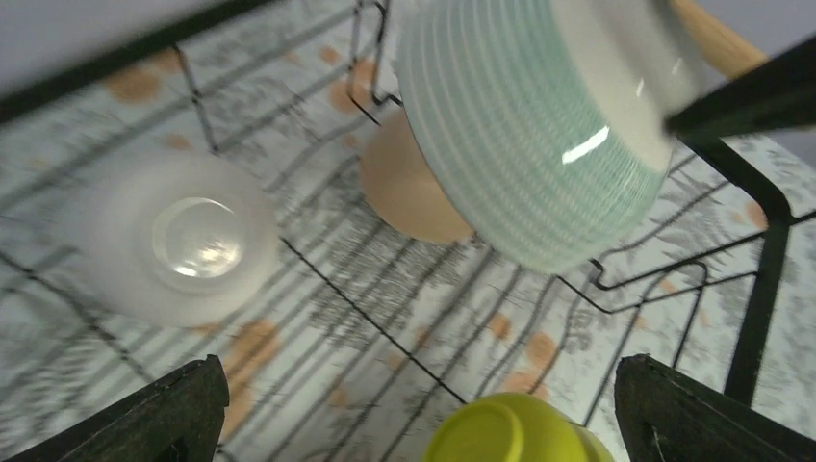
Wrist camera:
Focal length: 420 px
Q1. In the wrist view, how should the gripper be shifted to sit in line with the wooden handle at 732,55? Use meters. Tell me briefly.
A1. Approximately 0.177 meters to the right and 0.063 meters up.

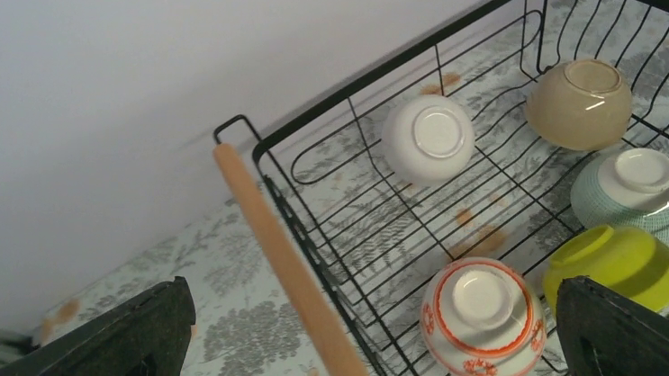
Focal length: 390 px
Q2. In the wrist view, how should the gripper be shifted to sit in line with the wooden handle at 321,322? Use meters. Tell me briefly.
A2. Approximately 0.028 meters to the left and 0.112 meters down.

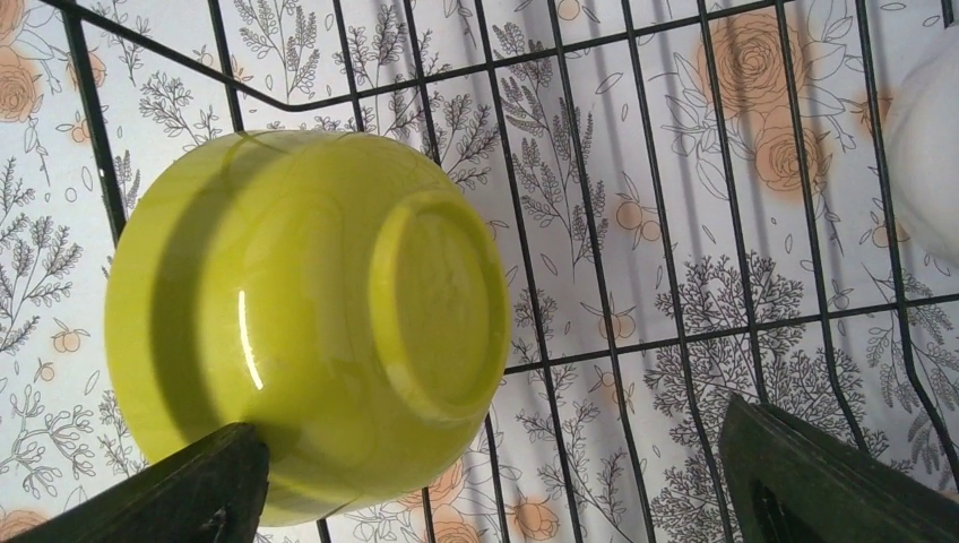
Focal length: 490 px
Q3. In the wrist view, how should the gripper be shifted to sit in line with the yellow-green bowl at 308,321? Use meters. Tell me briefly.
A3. Approximately 0.035 meters to the left and 0.024 meters up.

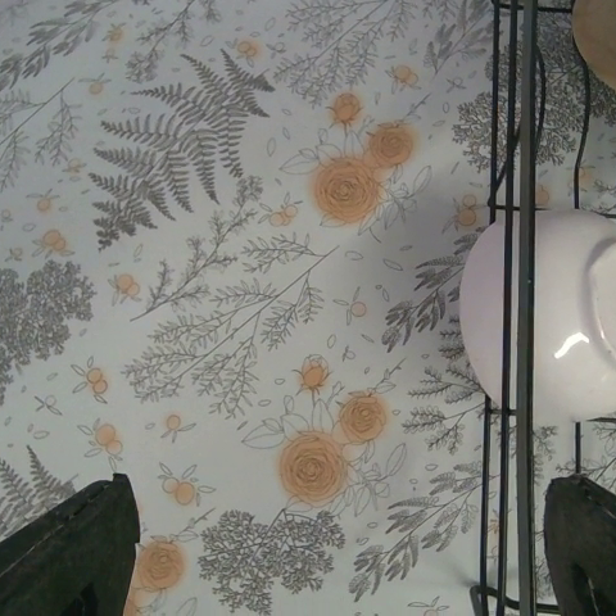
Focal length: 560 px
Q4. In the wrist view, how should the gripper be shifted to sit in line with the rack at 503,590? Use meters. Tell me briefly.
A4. Approximately 0.094 meters to the right and 0.200 meters down.

